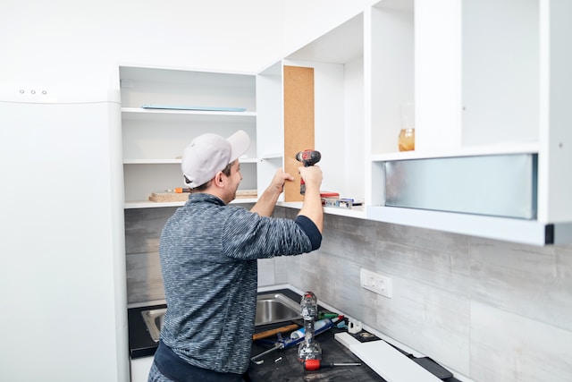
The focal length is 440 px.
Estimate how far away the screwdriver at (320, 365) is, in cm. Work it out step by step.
Edge pixels: (303, 365), (361, 365)
Physical span parallel to the image plane ≈ 21.5 cm
Span in the image = 361 - 303 = 58 px
Distance = focal length * physical span / span in the image = 440 * 21.5 / 58 = 163.1 cm
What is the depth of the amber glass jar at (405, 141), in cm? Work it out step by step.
Edge pixels: (406, 128), (406, 151)
Physical span parallel to the image plane ≈ 6.6 cm
Span in the image = 151 - 128 = 23 px
Distance = focal length * physical span / span in the image = 440 * 6.6 / 23 = 126.3 cm
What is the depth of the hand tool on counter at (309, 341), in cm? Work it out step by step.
Edge pixels: (310, 291), (309, 360)
Physical span parallel to the image plane ≈ 27.2 cm
Span in the image = sqrt((310 - 309)^2 + (360 - 291)^2) = 69 px
Distance = focal length * physical span / span in the image = 440 * 27.2 / 69 = 173.4 cm
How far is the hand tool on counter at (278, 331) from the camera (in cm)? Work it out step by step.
Edge pixels: (252, 337), (298, 325)
Physical span parallel to the image plane ≈ 21.4 cm
Span in the image = sqrt((298 - 252)^2 + (337 - 325)^2) = 48 px
Distance = focal length * physical span / span in the image = 440 * 21.4 / 48 = 196.2 cm
